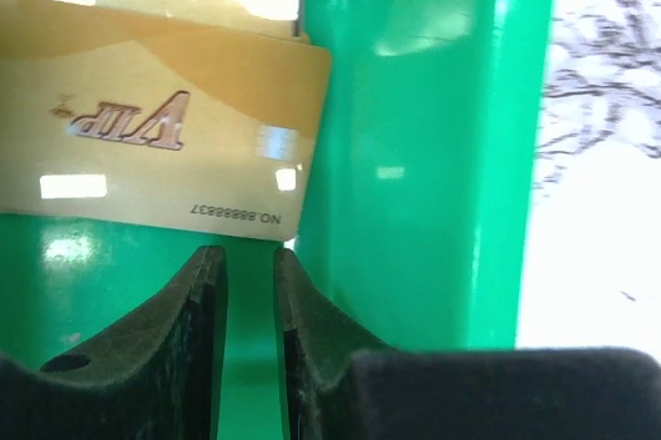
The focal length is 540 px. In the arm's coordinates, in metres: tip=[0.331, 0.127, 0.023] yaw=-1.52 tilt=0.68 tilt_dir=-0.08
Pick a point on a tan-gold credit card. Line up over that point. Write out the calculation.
Tan-gold credit card: at (149, 112)
Going straight down, the gripper lands at: (246, 247)
Offset right in the picture ≈ -0.026 m
Offset up in the picture ≈ 0.040 m
Picture right, in the arm's axes = (cos(yaw), sin(yaw)) = (cos(-1.52), sin(-1.52)) = (0.051, -0.999)
Picture up, in the arm's axes = (-sin(yaw), cos(yaw)) = (0.999, 0.051)
Move = offset right × picture right + offset up × picture up = -0.026 × (0.051, -0.999) + 0.040 × (0.999, 0.051) = (0.039, 0.028) m
New position = tip + move = (0.331, 0.127) + (0.039, 0.028) = (0.370, 0.155) m
Length of the move = √(0.039² + 0.028²) = 0.048 m
Lined up before moving (within 0.02 m)? 0.048 ≥ 0.02, so no
